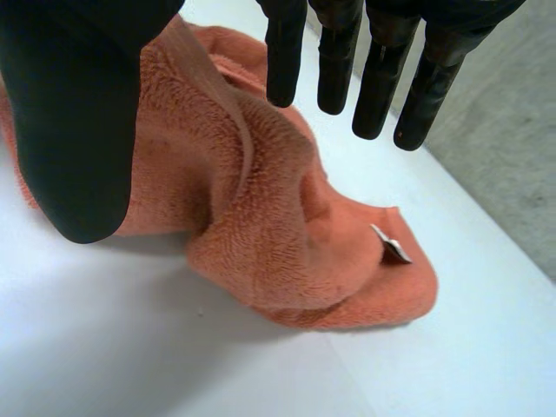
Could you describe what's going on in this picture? A crumpled orange-red terry cloth, with a small tag near one end, lies on a smooth white surface. Black robotic fingers reach in from the top and a larger dark digit from the left. A grey, mottled area is visible beyond the edge of the surface.
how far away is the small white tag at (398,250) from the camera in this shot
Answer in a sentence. The camera is 11.7 inches from the small white tag at (398,250).
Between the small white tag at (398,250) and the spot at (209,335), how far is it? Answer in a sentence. I'd say 7.2 inches.
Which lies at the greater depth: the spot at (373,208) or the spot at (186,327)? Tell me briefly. Farther: the spot at (373,208)
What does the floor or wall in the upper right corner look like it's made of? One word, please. Concrete
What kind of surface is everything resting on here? A smooth white surface
